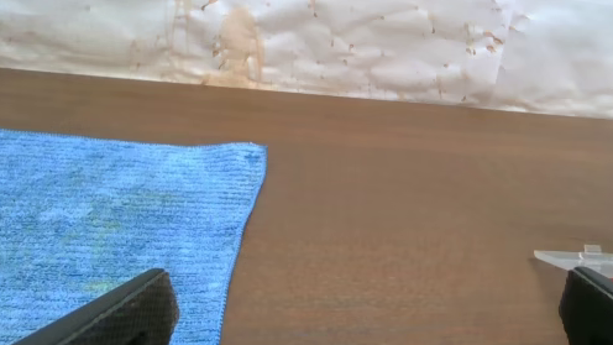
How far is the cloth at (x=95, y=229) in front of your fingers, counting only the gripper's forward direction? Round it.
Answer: 17 centimetres
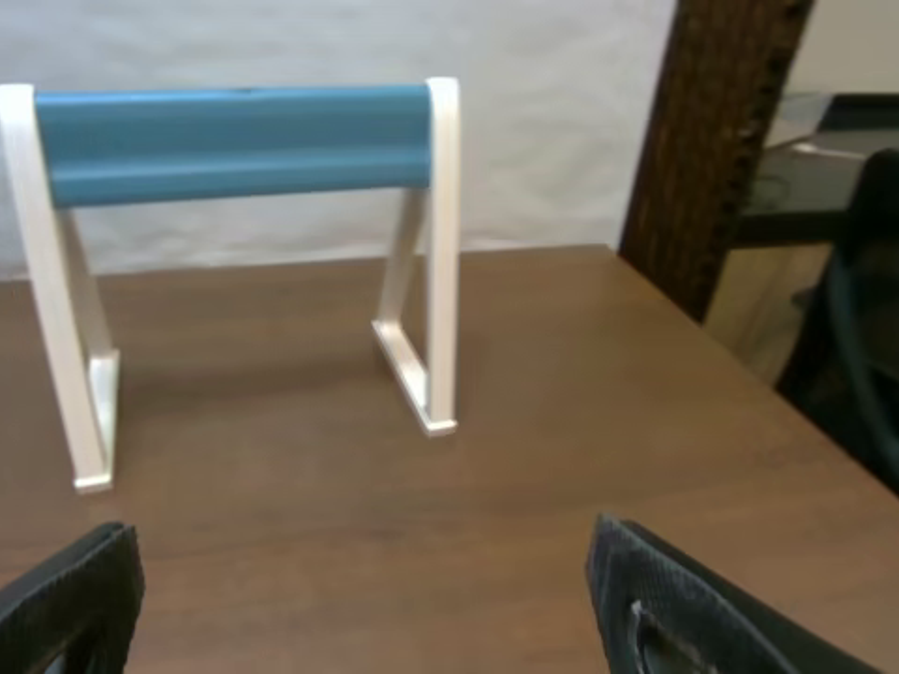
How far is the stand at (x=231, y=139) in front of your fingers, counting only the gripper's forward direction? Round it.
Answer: 36 centimetres
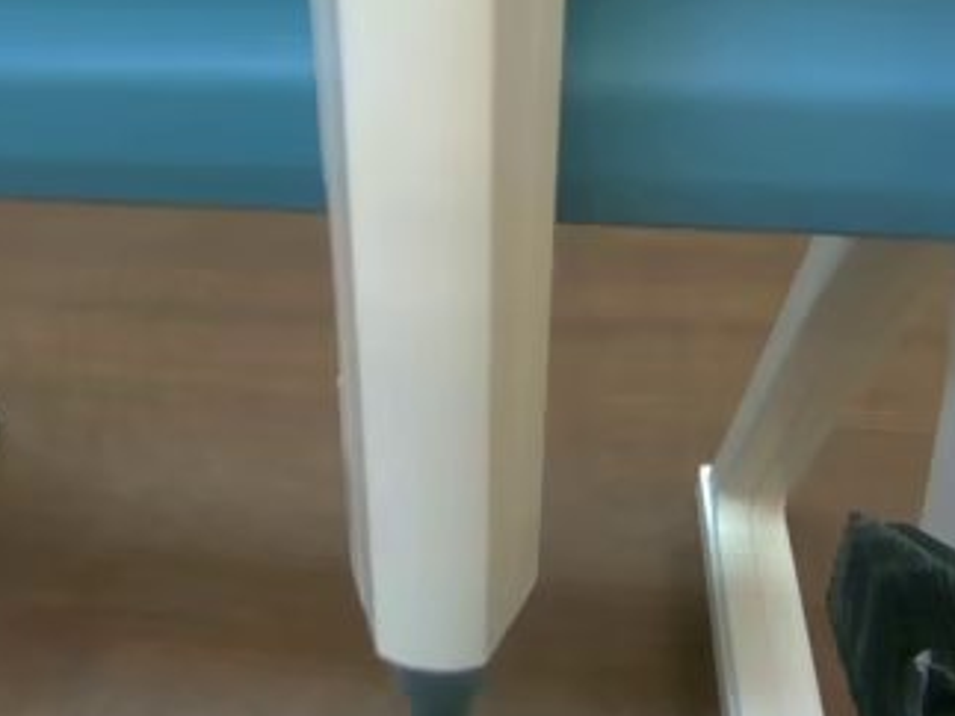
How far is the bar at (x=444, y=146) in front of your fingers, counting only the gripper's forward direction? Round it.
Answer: 3 centimetres
